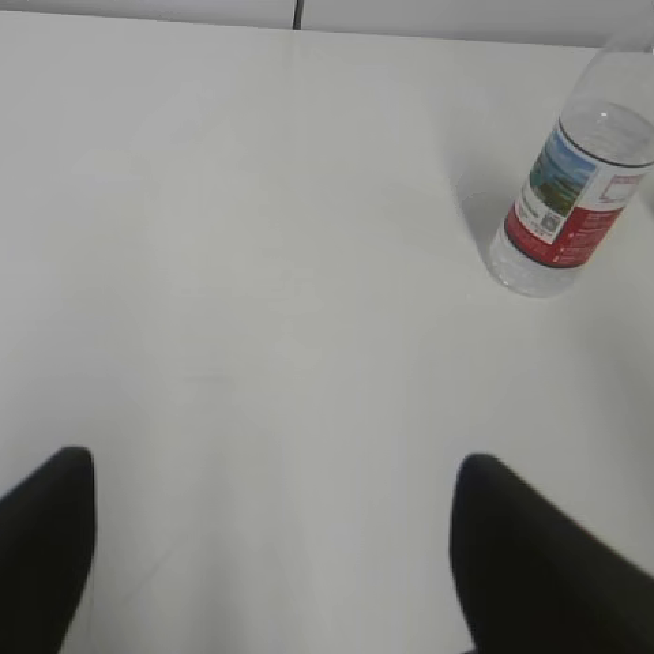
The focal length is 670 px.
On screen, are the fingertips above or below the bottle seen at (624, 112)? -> below
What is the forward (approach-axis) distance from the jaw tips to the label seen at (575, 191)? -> ~29.0 cm
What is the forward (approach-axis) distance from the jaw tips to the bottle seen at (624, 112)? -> ~26.5 cm
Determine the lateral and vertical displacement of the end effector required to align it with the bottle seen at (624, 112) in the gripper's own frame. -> right 18.0 cm; up 4.5 cm
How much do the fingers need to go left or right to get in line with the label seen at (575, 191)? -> right 17.2 cm
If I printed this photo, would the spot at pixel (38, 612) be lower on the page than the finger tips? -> yes
